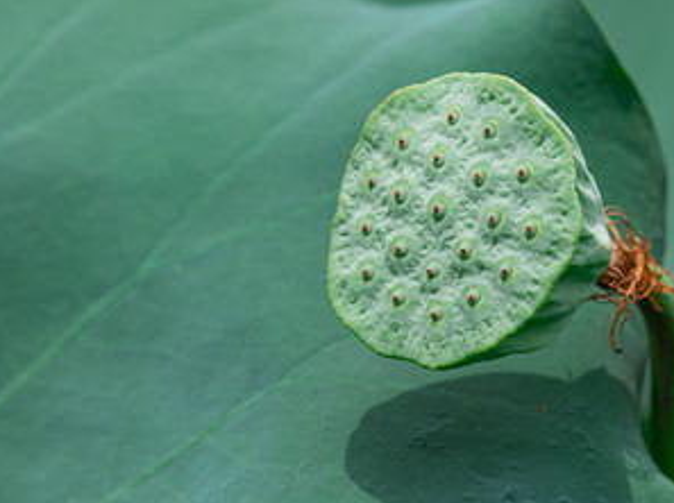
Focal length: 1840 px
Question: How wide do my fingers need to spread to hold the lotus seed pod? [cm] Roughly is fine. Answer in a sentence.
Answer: To grasp the lotus seed pod, the gripper must open about 9 cm.

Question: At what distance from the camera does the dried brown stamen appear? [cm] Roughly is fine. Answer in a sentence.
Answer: From where the picture was taken, the dried brown stamen is about 59 cm away.

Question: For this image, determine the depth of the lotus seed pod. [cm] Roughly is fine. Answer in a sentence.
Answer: From the lens, the lotus seed pod is about 55 cm away.

